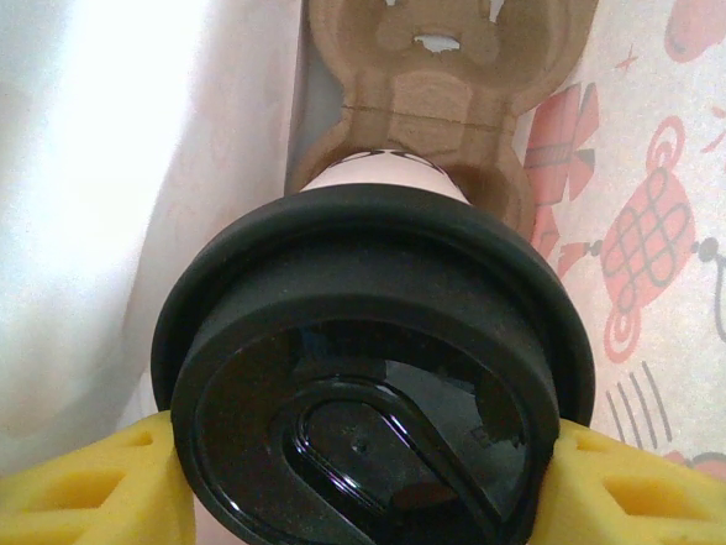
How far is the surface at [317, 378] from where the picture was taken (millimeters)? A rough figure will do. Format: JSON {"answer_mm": 80}
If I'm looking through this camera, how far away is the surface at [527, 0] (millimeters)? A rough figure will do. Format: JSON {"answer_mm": 186}
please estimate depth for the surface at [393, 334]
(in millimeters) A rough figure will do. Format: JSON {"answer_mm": 76}
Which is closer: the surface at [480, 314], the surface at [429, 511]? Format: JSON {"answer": "surface at [480, 314]"}
